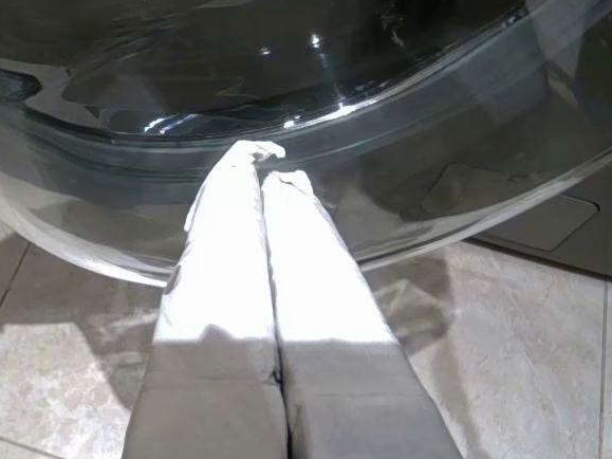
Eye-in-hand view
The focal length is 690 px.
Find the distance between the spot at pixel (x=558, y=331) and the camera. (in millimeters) 816
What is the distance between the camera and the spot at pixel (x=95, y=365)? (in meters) 0.709
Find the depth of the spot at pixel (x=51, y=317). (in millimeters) 725
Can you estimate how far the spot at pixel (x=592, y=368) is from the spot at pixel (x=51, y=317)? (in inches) 23.6
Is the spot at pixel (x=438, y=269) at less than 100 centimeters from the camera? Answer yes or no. Yes.
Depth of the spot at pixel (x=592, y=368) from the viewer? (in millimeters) 802
